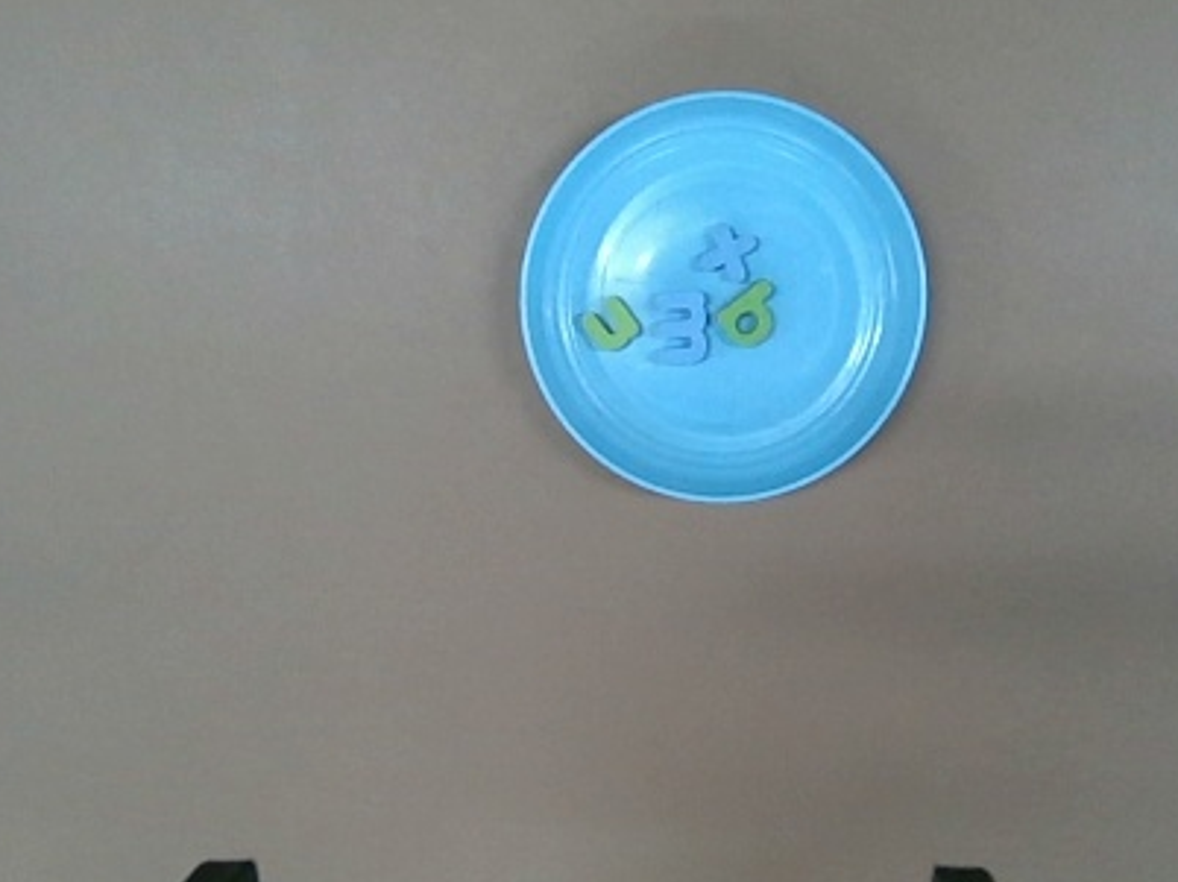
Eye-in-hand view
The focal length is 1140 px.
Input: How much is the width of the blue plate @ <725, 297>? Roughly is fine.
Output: About 0.20 m, judging by the image.
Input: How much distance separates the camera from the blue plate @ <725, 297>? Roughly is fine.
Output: I'd say 0.58 m.
